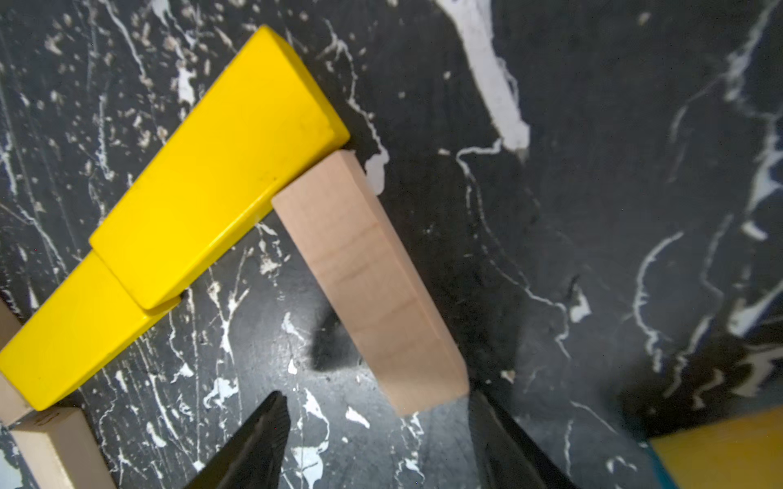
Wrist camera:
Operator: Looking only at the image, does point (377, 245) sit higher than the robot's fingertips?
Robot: Yes.
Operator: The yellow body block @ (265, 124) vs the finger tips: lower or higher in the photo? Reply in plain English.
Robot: The yellow body block @ (265, 124) is higher in the photo.
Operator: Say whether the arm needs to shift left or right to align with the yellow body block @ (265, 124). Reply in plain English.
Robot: In this image, the yellow body block @ (265, 124) sits on the gripper's left.
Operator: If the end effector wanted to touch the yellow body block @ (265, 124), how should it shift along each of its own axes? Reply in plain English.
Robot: The hand-frame displacement from the fingertips to the yellow body block @ (265, 124) is 3.1 cm to the left, 8.3 cm up and 1.4 cm forward.
